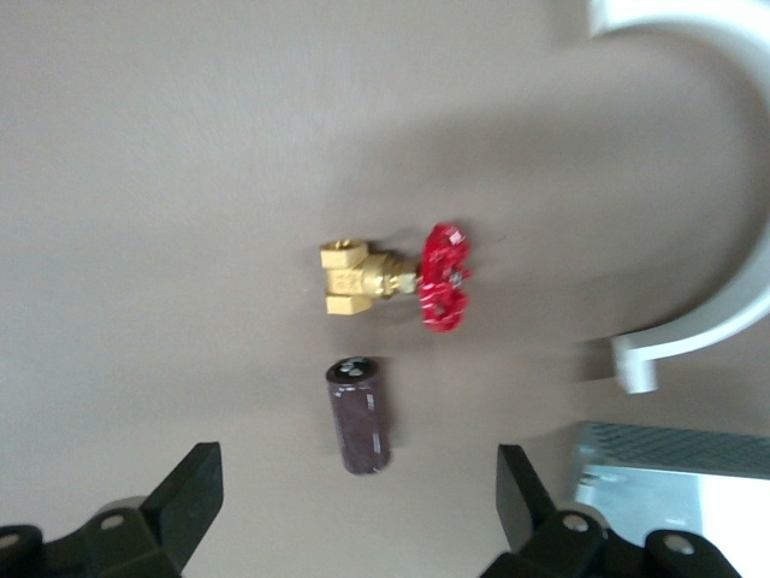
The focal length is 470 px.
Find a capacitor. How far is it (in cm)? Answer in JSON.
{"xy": [361, 413], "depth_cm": 25.9}
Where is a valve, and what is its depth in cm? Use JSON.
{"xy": [397, 281], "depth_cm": 22.7}
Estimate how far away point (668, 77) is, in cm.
21.2
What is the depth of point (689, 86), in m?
0.212
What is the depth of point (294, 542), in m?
0.326
